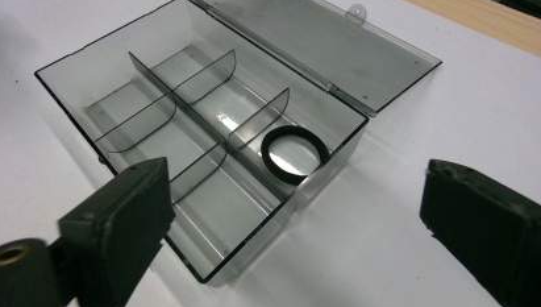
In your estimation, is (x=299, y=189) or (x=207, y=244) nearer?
(x=299, y=189)

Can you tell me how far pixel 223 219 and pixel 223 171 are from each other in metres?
0.033

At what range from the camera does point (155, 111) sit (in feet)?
0.669

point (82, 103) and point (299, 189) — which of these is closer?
point (299, 189)

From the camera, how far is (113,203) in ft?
0.208

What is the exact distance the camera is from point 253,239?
0.446ft

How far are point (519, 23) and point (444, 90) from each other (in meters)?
0.167

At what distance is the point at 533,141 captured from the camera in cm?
20.3

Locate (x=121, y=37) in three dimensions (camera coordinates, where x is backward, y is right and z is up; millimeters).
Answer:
(-214, -112, 87)

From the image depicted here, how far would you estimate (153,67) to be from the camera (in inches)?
9.89

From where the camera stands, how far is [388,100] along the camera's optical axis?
0.225m

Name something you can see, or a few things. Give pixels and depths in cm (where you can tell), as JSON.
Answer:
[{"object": "black ring", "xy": [295, 154]}, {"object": "box", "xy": [65, 78], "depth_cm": 20.2}]

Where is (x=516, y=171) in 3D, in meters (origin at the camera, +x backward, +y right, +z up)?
(-0.192, 0.167, -0.013)

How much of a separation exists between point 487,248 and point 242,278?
0.424 ft

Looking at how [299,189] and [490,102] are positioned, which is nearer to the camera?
[299,189]

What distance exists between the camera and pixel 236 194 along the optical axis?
0.189 meters

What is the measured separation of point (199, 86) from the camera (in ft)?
0.722

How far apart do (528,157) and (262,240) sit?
0.636 ft
